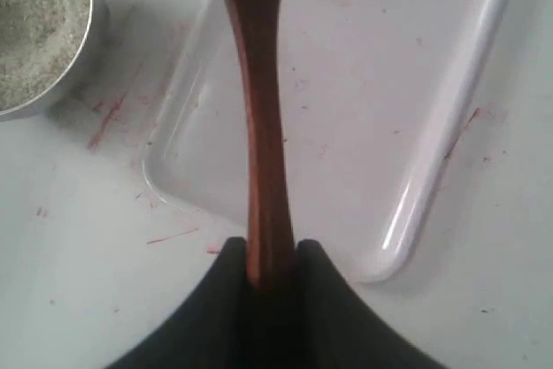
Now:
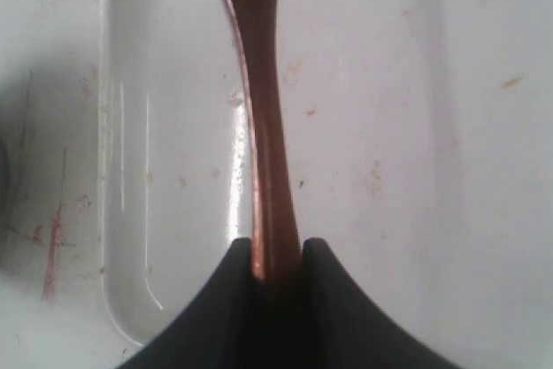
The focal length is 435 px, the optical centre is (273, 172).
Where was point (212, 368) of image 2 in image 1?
on the gripper
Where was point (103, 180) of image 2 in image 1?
[162, 94]
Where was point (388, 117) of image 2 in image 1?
[341, 129]
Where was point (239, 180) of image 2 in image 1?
hidden
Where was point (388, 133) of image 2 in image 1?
[337, 136]
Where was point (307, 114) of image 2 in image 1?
[301, 110]
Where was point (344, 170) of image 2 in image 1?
[309, 145]
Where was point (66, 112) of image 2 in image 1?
[151, 42]
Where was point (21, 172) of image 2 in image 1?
[100, 63]
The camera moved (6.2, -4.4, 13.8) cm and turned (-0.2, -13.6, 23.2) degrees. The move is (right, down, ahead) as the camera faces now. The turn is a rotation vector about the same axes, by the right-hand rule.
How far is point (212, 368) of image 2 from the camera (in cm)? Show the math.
Match in image 1: it moves with the camera, so can't triangulate
Depth ≈ 7.2 cm
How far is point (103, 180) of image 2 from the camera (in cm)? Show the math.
Match in image 1: (162, 94)
Lens distortion: small
Without the rotation = (162, 94) rotated by (0.2, 13.6, -23.2) degrees = (244, 123)
Parallax in x = 244 − 103 = 141 px
Pixels from centre = 244 − 273 = -29 px
Depth = (focal length × move right − pixels from centre × move ahead) / parallax = (435 × 6.2 − (-29) × 13.8) / 141 = (2697 − (-400.2)) / 141 = 3097.2 / 141 = 22.0 cm
